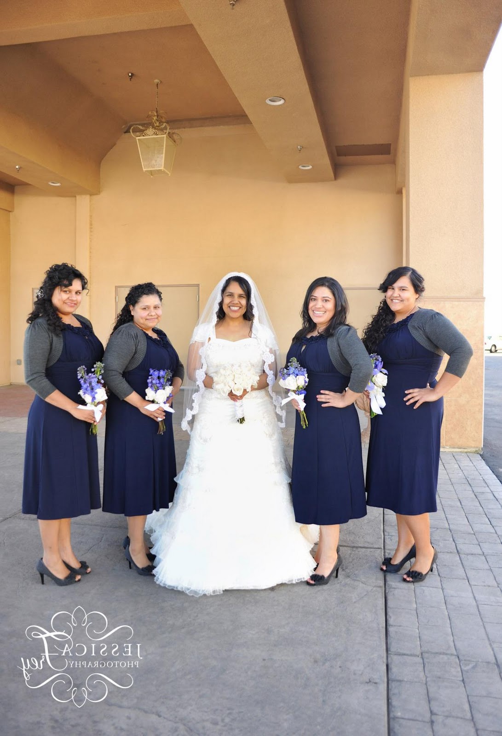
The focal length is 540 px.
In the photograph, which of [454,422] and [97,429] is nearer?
[97,429]

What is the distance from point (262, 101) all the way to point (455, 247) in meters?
3.26

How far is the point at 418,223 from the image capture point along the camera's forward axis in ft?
22.0

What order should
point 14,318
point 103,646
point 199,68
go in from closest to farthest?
1. point 103,646
2. point 199,68
3. point 14,318

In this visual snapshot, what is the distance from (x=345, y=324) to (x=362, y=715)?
6.65ft

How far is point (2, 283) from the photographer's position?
42.8 feet

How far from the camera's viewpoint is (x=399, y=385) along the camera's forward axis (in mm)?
3338

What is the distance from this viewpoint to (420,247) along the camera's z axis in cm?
672

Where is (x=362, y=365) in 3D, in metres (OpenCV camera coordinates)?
(0.65, -0.02, 3.14)

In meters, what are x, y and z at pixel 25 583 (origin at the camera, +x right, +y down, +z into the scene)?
(-1.41, 1.35, 3.38)

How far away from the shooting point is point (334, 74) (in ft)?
24.9

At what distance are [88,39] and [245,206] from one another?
4.41 m

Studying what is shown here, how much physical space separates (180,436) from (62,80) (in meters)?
6.61

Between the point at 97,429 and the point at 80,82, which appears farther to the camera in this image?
the point at 80,82

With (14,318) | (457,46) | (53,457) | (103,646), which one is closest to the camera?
(103,646)

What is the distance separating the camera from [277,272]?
1148cm

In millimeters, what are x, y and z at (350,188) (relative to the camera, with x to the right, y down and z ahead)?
(2044, -3686, 11078)

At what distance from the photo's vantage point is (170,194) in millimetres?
11797

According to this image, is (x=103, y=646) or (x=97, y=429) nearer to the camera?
(x=103, y=646)

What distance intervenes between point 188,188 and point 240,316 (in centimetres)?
882

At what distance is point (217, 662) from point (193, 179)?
35.2ft

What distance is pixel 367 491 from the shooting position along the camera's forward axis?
11.5 ft

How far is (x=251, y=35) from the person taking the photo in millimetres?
5680
